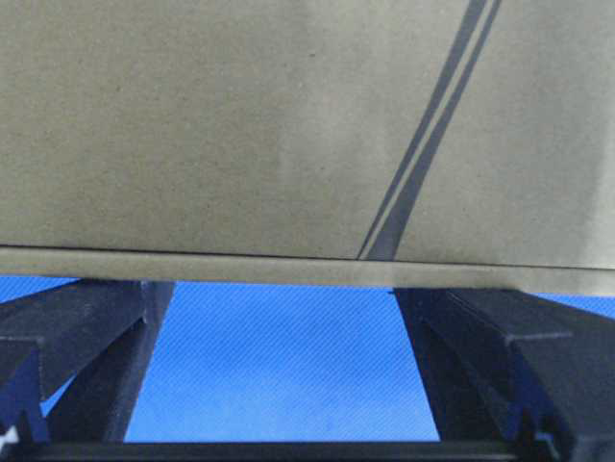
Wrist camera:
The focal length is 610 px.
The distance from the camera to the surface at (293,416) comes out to 21.5 cm.
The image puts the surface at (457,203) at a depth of 11.4 cm.
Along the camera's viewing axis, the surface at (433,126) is 11.0 cm out.
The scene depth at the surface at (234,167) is 11.0 cm.
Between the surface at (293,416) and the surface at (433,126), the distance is 13.7 cm.
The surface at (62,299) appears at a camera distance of 10.6 cm.
